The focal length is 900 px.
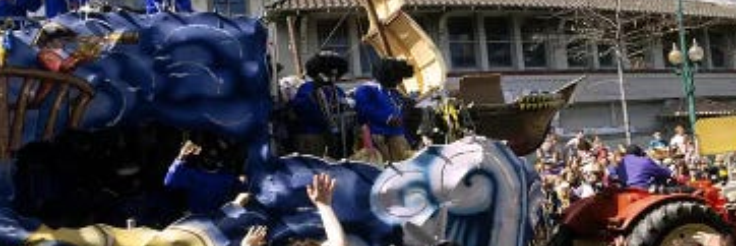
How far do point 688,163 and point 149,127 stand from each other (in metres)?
10.3

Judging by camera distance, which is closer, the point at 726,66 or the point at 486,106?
the point at 486,106

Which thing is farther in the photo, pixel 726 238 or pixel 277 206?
pixel 277 206

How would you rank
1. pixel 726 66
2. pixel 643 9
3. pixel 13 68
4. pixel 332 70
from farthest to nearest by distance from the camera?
pixel 726 66 > pixel 643 9 > pixel 332 70 > pixel 13 68

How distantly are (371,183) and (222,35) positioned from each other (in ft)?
4.88

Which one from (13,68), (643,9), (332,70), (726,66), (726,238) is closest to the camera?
(726,238)

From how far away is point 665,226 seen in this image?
25.3 feet

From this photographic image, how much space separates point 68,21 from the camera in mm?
6047

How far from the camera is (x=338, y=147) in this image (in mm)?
7295

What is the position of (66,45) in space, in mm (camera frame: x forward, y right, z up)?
(5956, -2049, 525)

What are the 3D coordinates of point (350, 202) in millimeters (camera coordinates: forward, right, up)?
(6191, -125, -546)

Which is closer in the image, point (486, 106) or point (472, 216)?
point (472, 216)

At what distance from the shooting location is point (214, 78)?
6.27 m

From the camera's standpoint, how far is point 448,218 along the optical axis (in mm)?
6388

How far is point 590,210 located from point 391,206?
2714 mm

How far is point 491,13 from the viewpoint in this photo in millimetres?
24236

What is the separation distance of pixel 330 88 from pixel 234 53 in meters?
1.11

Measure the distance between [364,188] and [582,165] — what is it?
24.9 ft

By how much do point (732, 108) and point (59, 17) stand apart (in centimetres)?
2671

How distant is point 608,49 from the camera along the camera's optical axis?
25.8m

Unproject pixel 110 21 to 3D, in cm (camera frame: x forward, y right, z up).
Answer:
(614, -179, 71)

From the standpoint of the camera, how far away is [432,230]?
633cm

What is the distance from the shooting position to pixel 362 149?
23.3 feet
